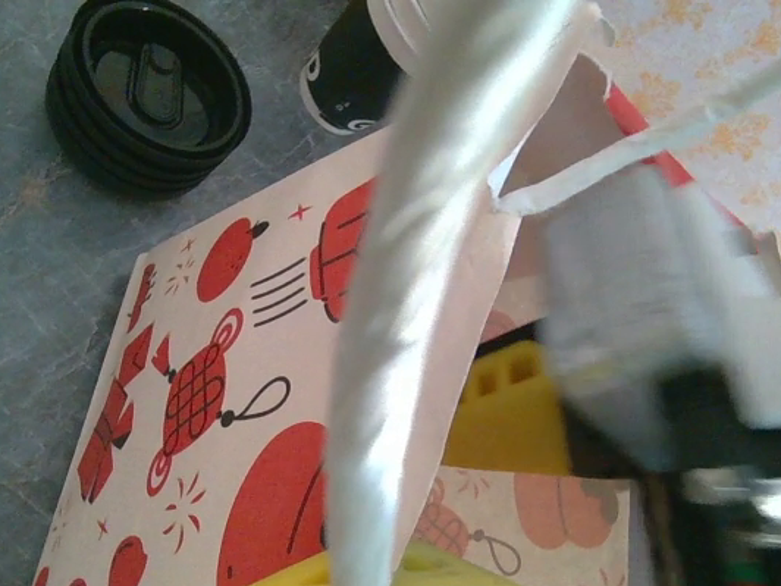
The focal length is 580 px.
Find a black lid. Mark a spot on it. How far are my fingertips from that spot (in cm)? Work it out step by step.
Where the fingertips would meet: at (380, 567), depth: about 9.4 cm
Black lid: at (147, 102), depth: about 29.0 cm
Forward = object depth - fingertip depth = 29.0 - 9.4 = 19.6 cm
Right of the fingertips: about -11.5 cm
Down from the fingertips: about -16.2 cm
Total distance = sqrt(forward^2 + right^2 + down^2) = sqrt(19.6^2 + (-11.5)^2 + (-16.2)^2) = 27.9 cm
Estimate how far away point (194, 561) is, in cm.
14.4
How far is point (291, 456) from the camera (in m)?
0.13
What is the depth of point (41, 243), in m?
0.29
